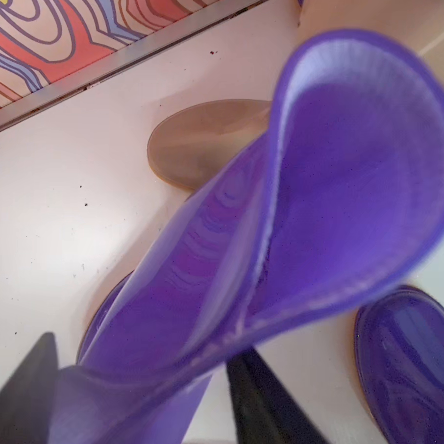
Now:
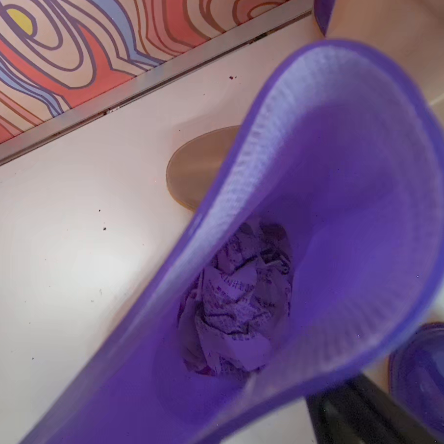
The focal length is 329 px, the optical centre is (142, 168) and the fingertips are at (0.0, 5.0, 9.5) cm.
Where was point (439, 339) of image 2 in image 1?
[401, 300]
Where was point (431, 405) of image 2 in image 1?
[392, 360]
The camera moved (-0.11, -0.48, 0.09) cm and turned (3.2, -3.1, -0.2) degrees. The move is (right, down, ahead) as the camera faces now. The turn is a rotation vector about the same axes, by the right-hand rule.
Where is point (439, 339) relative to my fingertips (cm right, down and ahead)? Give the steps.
Same point in image 1: (401, 300)
Lens distortion: small
Corrected for the turn = (401, 300) rotated by (-3.2, 3.1, 0.2) degrees = (438, 330)
Shift in y = 330 - 339 = -9 px, too small to triangulate
Depth by eye ≈ 22.9 cm
Right of the camera ≈ 20.8 cm
Down from the camera ≈ 11.2 cm
Offset = (right, down, depth) - fingertips = (20.8, 11.2, 22.9) - (0.0, 5.0, 9.5) = (20.8, 6.2, 13.4) cm
Would the fingertips close on that exact spot? no
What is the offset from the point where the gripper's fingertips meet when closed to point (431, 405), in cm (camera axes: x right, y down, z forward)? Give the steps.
Same point in image 1: (392, 360)
Lens distortion: small, but non-square pixels can throw off triangulation
Depth by eye ≈ 22.3 cm
Right of the camera ≈ 19.7 cm
Down from the camera ≈ 15.1 cm
Offset = (right, down, depth) - fingertips = (19.7, 15.1, 22.3) - (0.0, 5.0, 9.5) = (19.7, 10.1, 12.8) cm
Would the fingertips close on that exact spot? no
